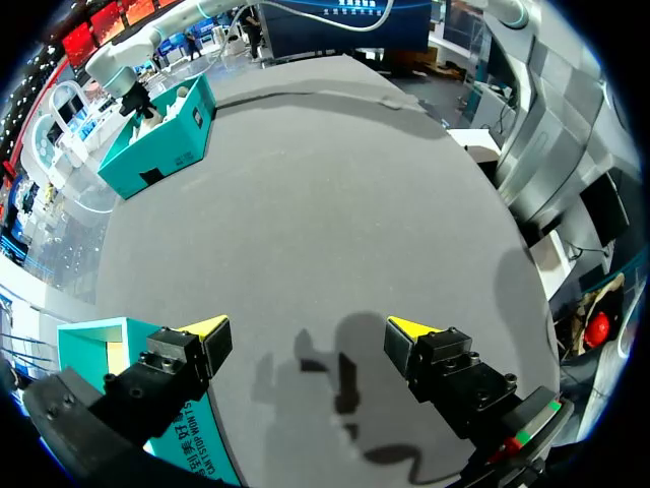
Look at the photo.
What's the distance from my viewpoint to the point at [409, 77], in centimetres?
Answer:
I'd say 213.3 cm.
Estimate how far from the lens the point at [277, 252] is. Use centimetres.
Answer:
I'd say 32.0 cm.
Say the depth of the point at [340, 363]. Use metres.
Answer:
About 0.243 m from the camera.
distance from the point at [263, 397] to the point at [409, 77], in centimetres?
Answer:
Looks like 343.0 cm.
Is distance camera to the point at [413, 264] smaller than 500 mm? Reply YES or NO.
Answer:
YES
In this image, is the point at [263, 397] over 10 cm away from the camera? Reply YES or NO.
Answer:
YES
